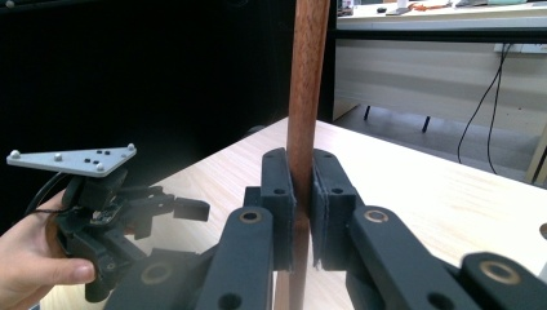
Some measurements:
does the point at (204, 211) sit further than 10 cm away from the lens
Yes.
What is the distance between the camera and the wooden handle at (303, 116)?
8.4 cm.
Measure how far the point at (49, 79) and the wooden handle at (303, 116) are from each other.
124.4 cm.
